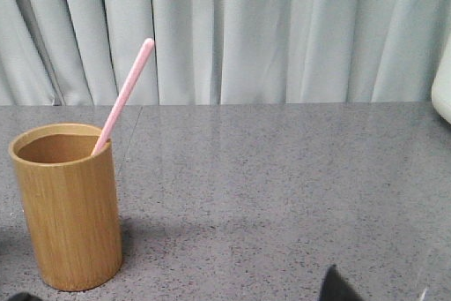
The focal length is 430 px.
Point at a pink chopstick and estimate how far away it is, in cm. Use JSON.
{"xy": [147, 48], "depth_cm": 31.4}
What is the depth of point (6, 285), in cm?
40.7
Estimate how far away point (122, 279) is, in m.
0.41
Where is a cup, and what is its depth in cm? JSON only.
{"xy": [67, 184], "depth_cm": 33.5}
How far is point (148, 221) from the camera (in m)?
0.48
